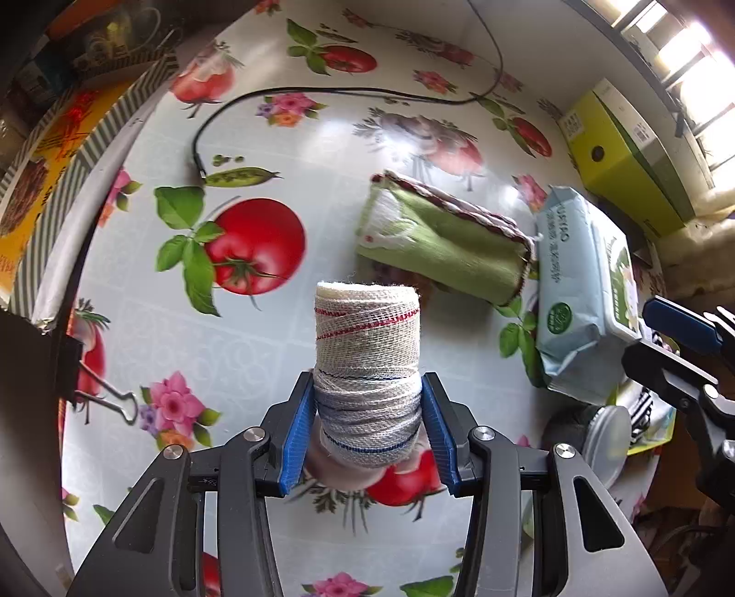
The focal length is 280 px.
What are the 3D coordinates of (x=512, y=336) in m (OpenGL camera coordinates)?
(0.112, -0.022, -0.193)

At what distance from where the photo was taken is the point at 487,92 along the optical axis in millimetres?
269

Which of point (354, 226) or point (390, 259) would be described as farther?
point (354, 226)

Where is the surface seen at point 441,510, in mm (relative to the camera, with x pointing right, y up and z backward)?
(53, -142, -156)

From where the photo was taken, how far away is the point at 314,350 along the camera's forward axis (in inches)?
6.40

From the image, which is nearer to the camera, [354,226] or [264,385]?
[264,385]

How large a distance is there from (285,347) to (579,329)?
0.196m

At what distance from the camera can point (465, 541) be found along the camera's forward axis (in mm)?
153

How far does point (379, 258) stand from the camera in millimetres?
162

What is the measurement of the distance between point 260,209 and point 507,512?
7.80 inches

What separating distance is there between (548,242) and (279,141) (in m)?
0.232

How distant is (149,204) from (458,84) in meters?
0.359

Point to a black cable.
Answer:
(321, 89)

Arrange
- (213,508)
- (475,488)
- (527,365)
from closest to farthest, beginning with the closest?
(475,488)
(213,508)
(527,365)

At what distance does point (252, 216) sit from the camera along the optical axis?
0.170 m

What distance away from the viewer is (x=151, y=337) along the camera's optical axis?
0.141 meters

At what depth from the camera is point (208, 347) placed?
149 millimetres

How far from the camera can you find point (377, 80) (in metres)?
0.225
